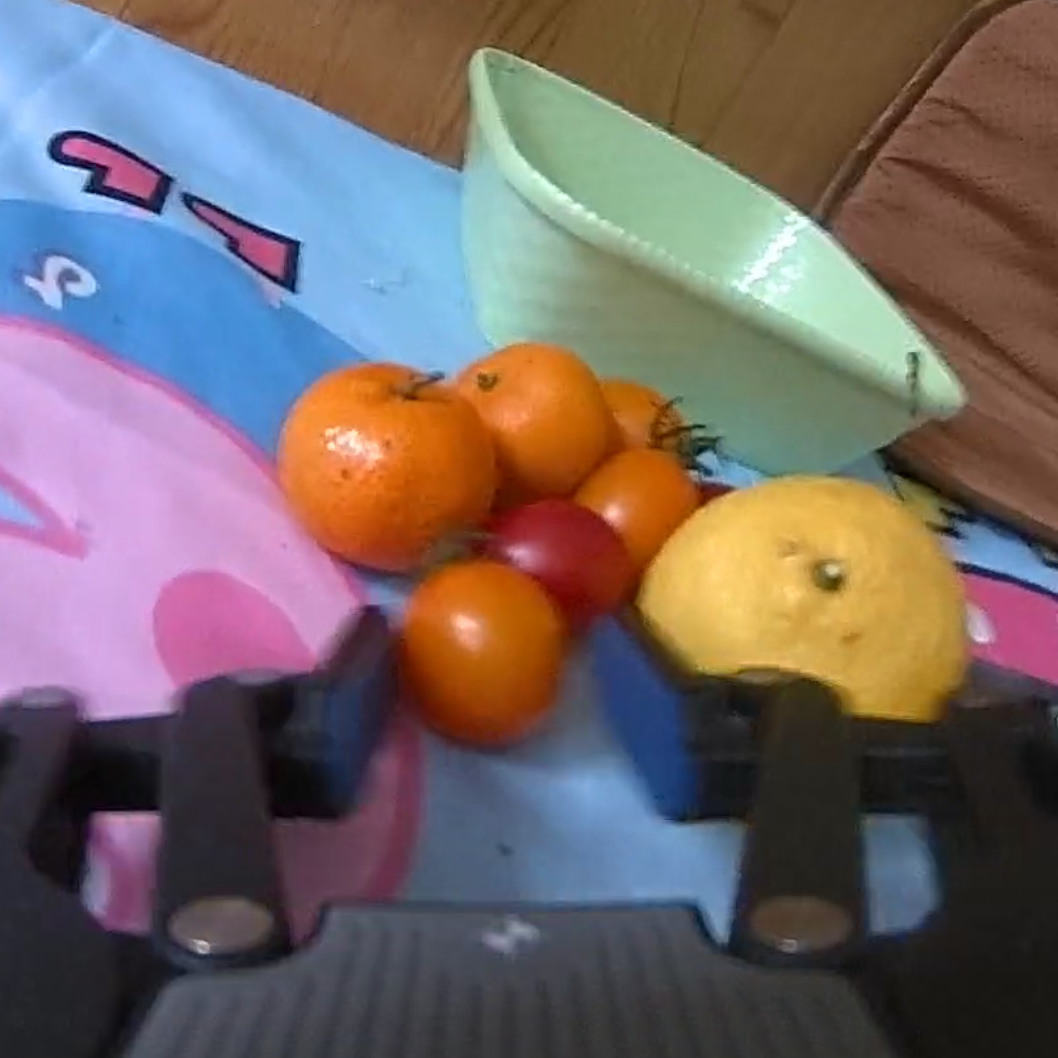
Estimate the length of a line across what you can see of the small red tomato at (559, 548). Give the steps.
True size ≈ 2.5 cm
Edges: (516, 512), (624, 602)
Apparent size = √((624 - 516)² + (602 - 512)²) = 141 px
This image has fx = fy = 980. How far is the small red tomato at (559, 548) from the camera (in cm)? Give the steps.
Depth = focal length · true size / apparent size = 980 · 2.5 / 141 = 17.4 cm
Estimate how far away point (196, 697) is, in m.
0.10
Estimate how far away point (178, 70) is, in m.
0.32
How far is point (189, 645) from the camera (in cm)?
14.6
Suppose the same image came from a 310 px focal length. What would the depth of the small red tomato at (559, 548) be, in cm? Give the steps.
Depth = focal length · true size / apparent size = 310 · 2.5 / 141 = 5.5 cm
